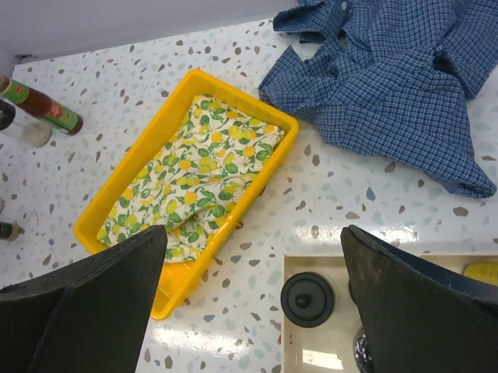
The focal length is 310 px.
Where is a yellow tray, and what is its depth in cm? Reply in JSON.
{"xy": [141, 153], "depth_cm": 55.8}
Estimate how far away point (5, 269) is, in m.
0.636
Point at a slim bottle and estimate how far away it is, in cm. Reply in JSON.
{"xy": [35, 102], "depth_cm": 58.5}
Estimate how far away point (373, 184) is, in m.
0.476
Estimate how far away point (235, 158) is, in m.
0.514
